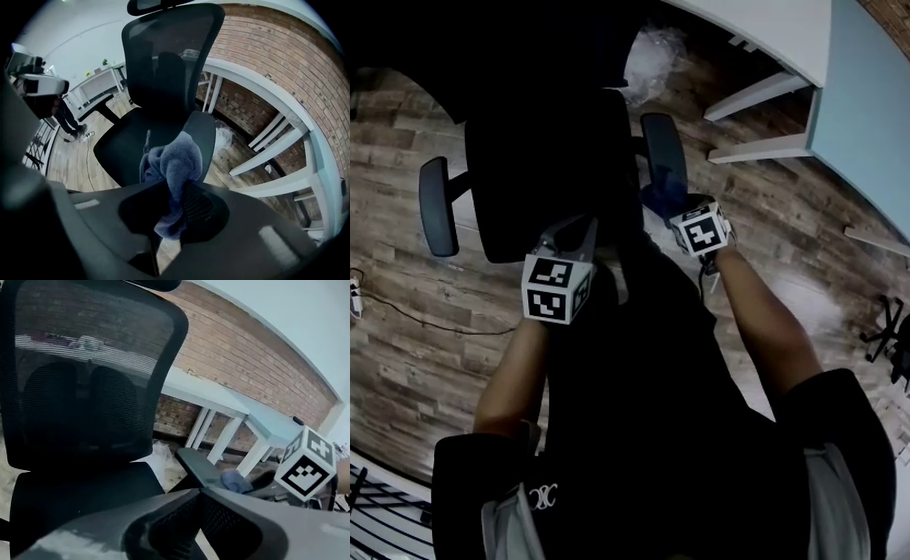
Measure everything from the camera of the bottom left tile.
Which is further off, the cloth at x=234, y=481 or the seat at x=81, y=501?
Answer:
seat
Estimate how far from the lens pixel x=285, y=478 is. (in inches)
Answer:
5.9
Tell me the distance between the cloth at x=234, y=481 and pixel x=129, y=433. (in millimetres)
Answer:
329
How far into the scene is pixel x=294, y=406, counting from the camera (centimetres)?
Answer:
128.6
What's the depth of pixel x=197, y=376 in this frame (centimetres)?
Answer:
102.5
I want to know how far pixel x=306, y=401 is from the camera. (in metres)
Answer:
1.247
